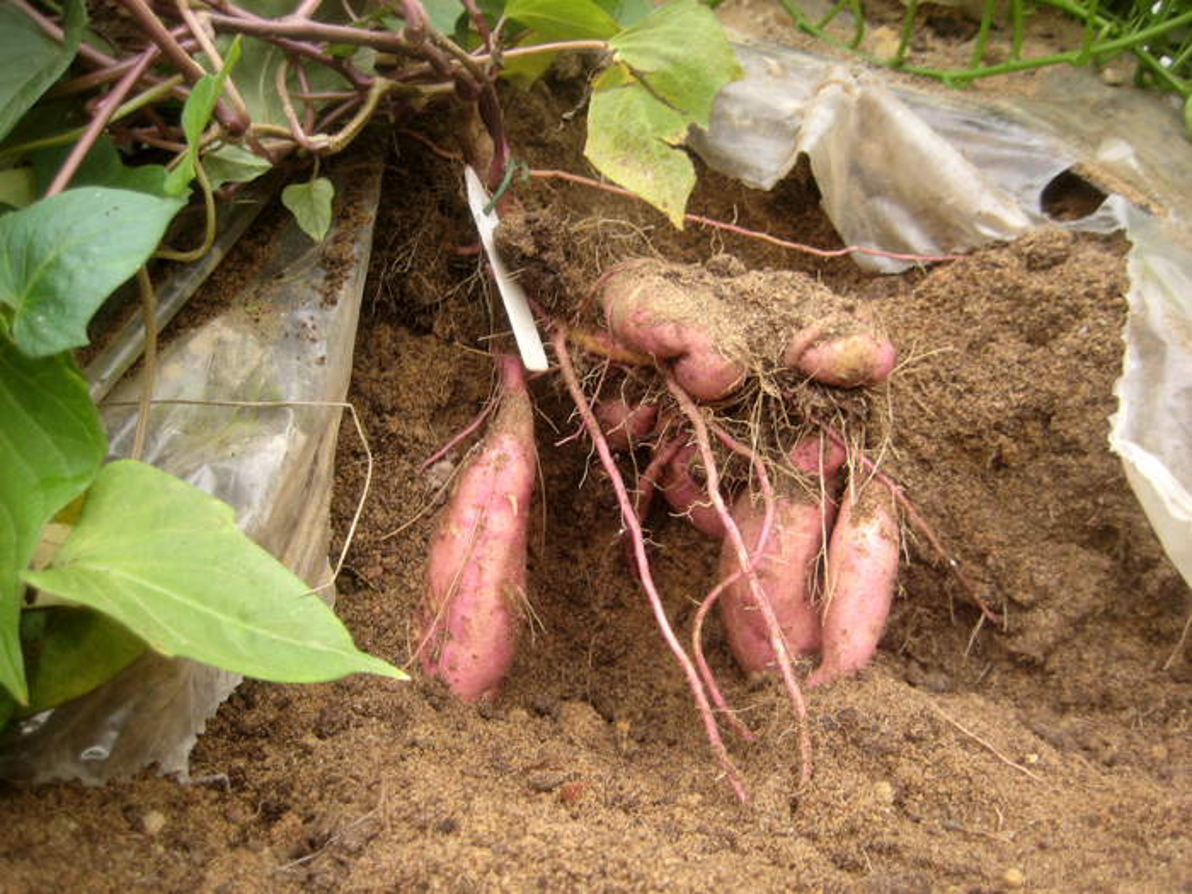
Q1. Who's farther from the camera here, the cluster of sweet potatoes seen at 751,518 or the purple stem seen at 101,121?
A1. The cluster of sweet potatoes is the more distant one.

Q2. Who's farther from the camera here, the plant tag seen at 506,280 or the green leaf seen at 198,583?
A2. The plant tag is the more distant one.

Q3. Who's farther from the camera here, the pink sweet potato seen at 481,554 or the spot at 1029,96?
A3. The spot at 1029,96 is the more distant one.

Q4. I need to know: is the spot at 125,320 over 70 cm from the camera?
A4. No.

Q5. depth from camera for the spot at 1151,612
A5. Approximately 54.0 cm.

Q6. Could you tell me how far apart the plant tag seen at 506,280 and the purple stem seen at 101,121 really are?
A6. The distance is about 21.2 cm.

